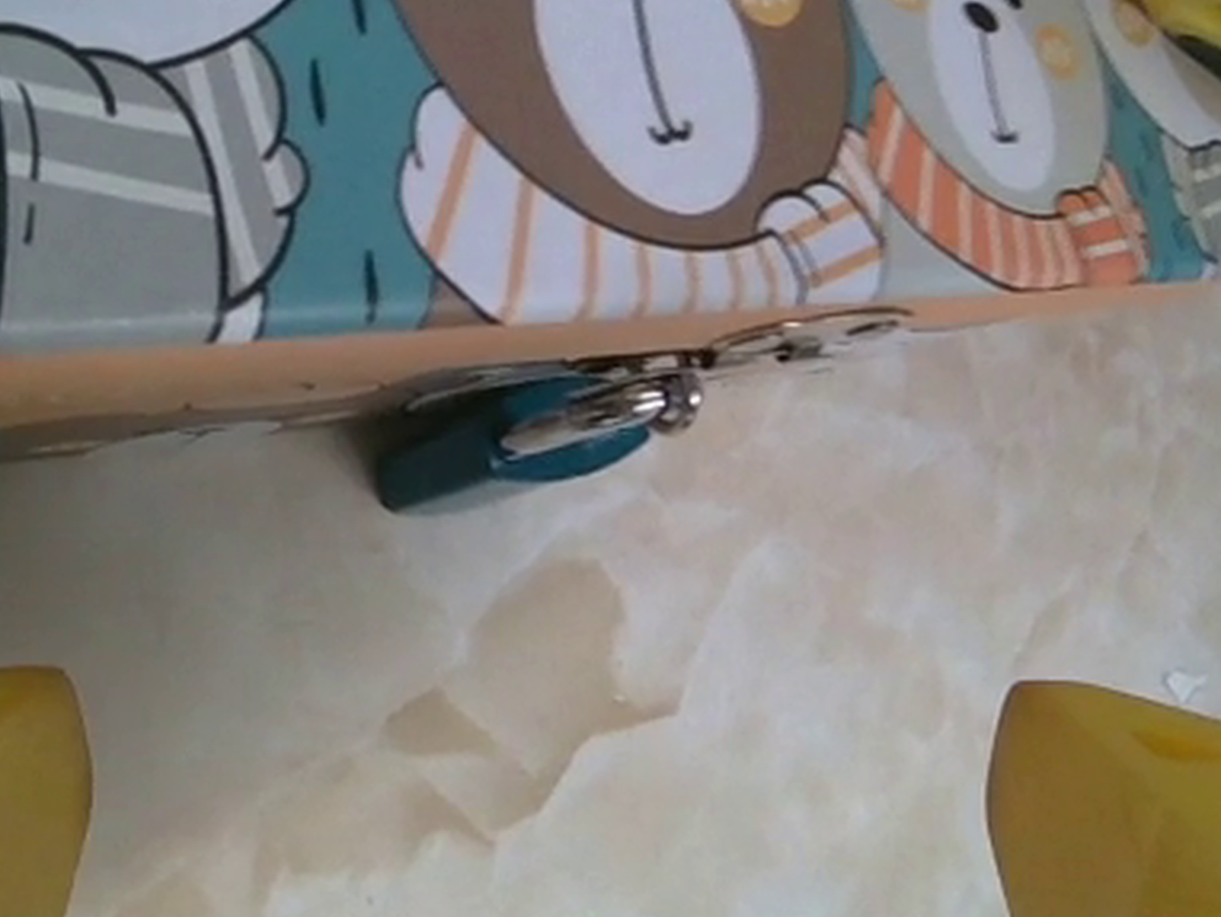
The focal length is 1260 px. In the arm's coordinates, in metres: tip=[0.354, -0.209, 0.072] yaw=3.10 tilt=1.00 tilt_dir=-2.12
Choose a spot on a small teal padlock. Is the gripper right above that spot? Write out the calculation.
Small teal padlock: at (484, 445)
Going straight down, the gripper lands at: (218, 745)
Offset right in the image ≈ 0.013 m
Offset up in the image ≈ 0.030 m
Image right, in the arm's axes = (cos(yaw), sin(yaw)) = (cos(3.10), sin(3.10)) = (-0.999, 0.042)
Image up, in the arm's axes = (-sin(yaw), cos(yaw)) = (-0.042, -0.999)
Move = offset right · image right + offset up · image up = 0.013 · (-0.999, 0.042) + 0.030 · (-0.042, -0.999) = (-0.014, -0.029) m
New position = tip + move = (0.354, -0.209) + (-0.014, -0.029) = (0.340, -0.238) m
Length of the move = √((-0.014)² + (-0.029)²) = 0.032 m
Lined up (within 0.02 m)? 0.032 ≥ 0.02, so no
